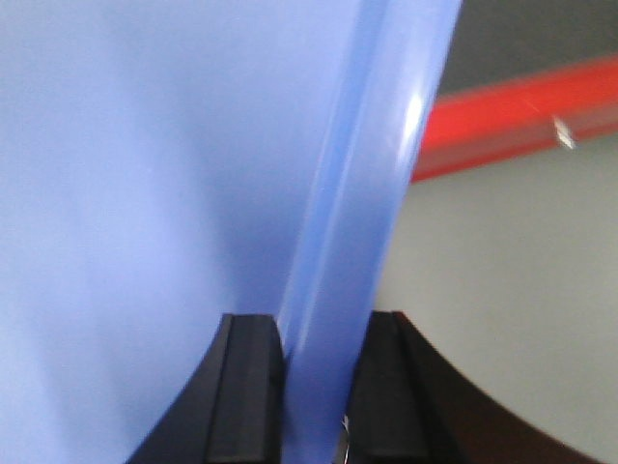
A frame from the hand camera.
depth from camera for the surface at (268,117)
Tell me briefly. 0.141 m.
Of the surface at (379,67) and the surface at (31,214), which is a longer way from the camera? Tell me briefly. The surface at (31,214).
What's nearer the camera in this picture, the surface at (221,448) or the surface at (154,184)? Tell me briefly. Closer: the surface at (221,448)
Depth estimate for the surface at (108,346), please. Tell me briefly. Estimated at 0.155 m.
